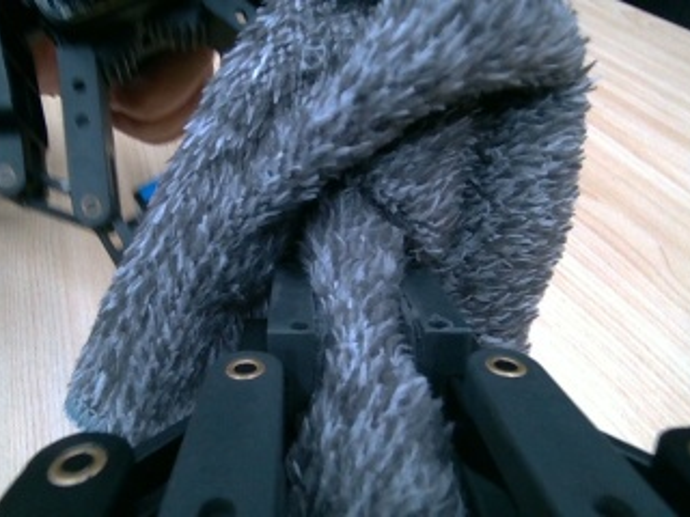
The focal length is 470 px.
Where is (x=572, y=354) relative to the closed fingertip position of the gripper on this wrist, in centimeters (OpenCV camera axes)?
(10.2, 3.7, 10.6)

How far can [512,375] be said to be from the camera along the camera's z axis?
7.0 centimetres

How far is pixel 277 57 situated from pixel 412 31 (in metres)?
0.024

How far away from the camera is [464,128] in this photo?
0.306 feet

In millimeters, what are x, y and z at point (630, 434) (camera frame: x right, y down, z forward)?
(114, 71, 197)

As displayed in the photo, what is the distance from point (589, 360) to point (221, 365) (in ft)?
0.650

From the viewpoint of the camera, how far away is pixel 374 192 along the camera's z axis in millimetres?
91

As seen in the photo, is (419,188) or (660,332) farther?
(660,332)

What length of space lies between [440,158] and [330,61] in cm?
2.7

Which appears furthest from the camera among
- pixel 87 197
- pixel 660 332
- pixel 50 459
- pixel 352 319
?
pixel 660 332

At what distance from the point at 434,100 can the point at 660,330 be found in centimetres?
20.6

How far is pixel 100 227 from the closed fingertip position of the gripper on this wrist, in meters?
0.066

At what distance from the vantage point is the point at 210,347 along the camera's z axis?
8.4 centimetres

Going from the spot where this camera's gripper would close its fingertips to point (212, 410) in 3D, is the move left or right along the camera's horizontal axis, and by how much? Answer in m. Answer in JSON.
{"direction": "left", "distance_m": 0.017}

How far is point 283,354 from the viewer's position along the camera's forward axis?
7.4cm

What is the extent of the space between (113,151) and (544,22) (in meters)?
0.106

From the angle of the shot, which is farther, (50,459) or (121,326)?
(121,326)

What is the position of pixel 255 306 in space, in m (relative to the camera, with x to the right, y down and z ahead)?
(-0.017, 0.009, 0.089)

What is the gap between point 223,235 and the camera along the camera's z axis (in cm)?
8.2

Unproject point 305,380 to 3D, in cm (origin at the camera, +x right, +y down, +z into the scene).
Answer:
(-0.7, 2.0, 7.6)

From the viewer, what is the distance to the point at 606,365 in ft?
0.711

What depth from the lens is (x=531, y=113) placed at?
0.095 metres

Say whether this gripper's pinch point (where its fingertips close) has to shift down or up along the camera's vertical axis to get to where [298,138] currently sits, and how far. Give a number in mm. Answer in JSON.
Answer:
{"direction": "up", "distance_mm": 27}

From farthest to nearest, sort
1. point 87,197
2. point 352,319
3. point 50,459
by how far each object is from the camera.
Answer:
point 87,197
point 352,319
point 50,459

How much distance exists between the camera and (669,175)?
305 millimetres

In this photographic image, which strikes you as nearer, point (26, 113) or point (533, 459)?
point (533, 459)

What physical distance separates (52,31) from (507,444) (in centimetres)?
14.3
